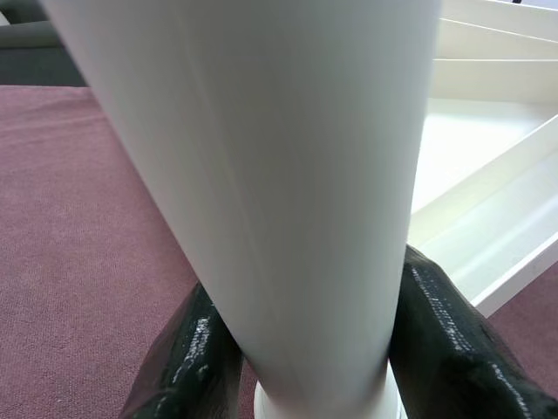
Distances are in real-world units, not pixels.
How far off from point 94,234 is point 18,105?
0.871 ft

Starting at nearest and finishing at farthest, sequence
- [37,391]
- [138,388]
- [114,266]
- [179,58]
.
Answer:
[179,58] < [138,388] < [37,391] < [114,266]

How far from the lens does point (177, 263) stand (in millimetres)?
254

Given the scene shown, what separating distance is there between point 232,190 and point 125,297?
0.212 metres

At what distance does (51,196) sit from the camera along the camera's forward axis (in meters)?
0.296

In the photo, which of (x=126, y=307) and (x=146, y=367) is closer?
(x=146, y=367)

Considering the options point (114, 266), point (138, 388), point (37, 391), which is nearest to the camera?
point (138, 388)

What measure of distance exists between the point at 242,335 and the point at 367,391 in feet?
0.101

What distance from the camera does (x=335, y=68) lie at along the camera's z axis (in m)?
0.041

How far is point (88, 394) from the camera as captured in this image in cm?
18.4

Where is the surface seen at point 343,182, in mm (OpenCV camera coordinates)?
(8, -4, 49)

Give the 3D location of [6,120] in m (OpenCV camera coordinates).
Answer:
(-0.301, -0.099, 0.385)

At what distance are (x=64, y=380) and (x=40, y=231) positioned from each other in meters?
0.125

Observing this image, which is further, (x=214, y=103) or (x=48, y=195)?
(x=48, y=195)

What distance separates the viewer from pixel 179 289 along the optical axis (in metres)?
0.238

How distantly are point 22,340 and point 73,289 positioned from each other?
0.126 ft

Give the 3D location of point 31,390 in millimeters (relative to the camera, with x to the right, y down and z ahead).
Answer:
(-130, 92, 183)

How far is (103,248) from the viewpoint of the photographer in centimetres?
25.9

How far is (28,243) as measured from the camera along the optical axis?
0.837 ft

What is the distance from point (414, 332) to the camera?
63mm

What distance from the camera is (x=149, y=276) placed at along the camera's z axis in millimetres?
243
